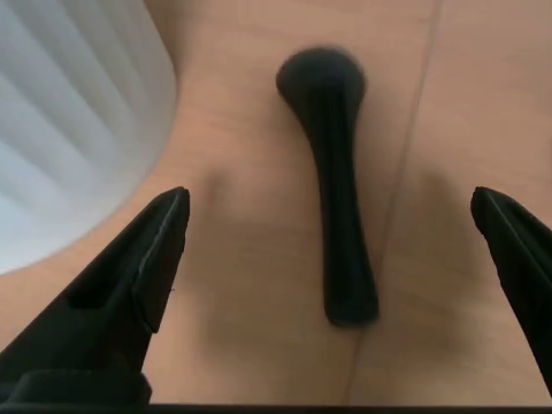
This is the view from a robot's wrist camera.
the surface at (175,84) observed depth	21 cm.
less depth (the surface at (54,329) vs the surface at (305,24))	The surface at (54,329).
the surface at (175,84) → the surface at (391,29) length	13 cm.
